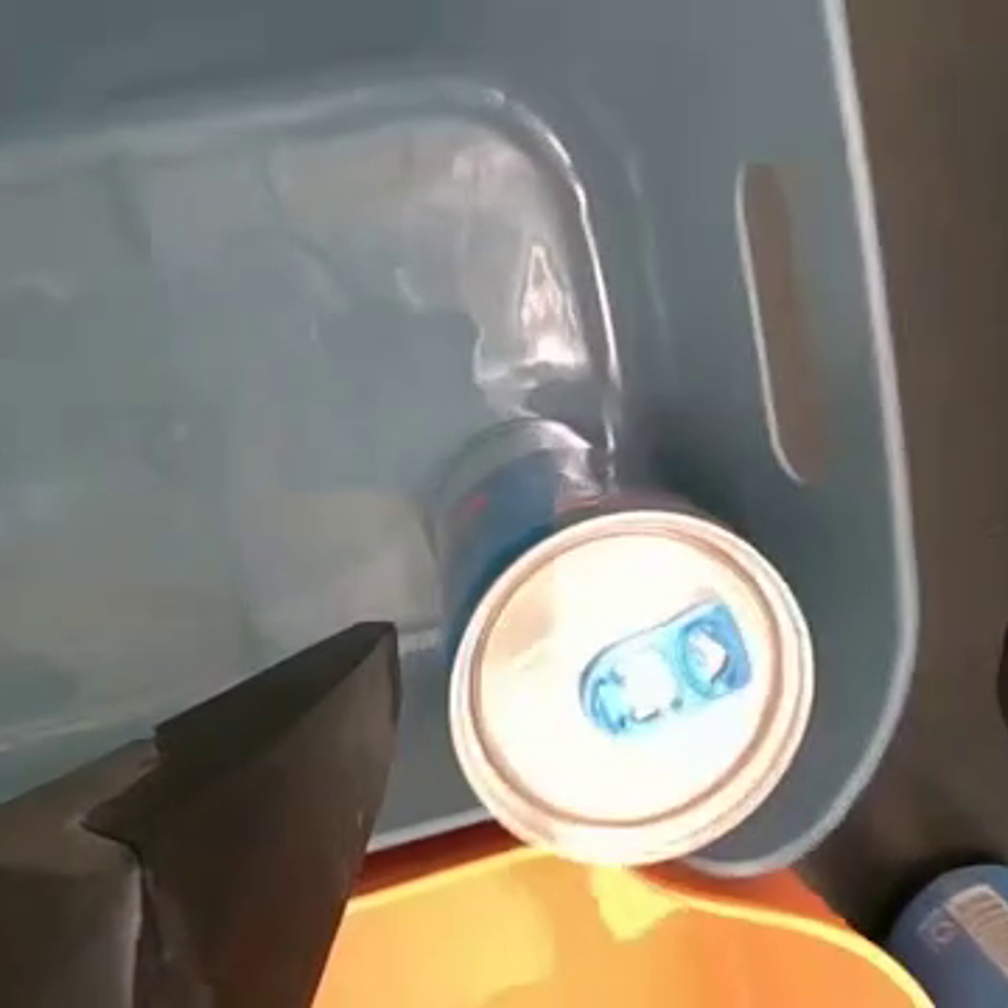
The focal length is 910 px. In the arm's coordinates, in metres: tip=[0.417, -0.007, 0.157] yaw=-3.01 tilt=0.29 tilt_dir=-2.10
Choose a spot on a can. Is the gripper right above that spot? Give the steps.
Can: at (628, 634)
Spot straight below the gripper: (656, 620)
Gap right in the picture ≈ -0.004 m
Gap up in the picture ≈ -0.002 m
Picture right, in the arm's axes = (cos(yaw), sin(yaw)) = (cos(-3.01), sin(-3.01)) = (-0.991, -0.131)
Picture up, in the arm's axes = (-sin(yaw), cos(yaw)) = (0.131, -0.991)
Move = gap right × picture right + gap up × picture up = -0.004 × (-0.991, -0.131) + (-0.002) × (0.131, -0.991) = (0.004, 0.003) m
Goal = tip + move = (0.417, -0.007) + (0.004, 0.003) = (0.421, -0.004) m
Distance to move = √(0.004² + 0.003²) = 0.005 m
Lined up (within 0.02 m)? 0.005 < 0.02, so yes
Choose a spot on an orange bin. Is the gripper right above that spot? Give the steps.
Orange bin: at (491, 925)
Spot straight below the gripper: (656, 620)
Gap right in the picture ≈ -0.018 m
Gap up in the picture ≈ -0.128 m
Picture right, in the arm's axes = (cos(yaw), sin(yaw)) = (cos(-3.01), sin(-3.01)) = (-0.991, -0.131)
Picture up, in the arm's axes = (-sin(yaw), cos(yaw)) = (0.131, -0.991)
Move = gap right × picture right + gap up × picture up = -0.018 × (-0.991, -0.131) + (-0.128) × (0.131, -0.991) = (0.001, 0.129) m
Goal = tip + move = (0.417, -0.007) + (0.001, 0.129) = (0.418, 0.122) m
Distance to move = √(0.001² + 0.129²) = 0.129 m
Lined up (within 0.02 m)? 0.129 ≥ 0.02, so no
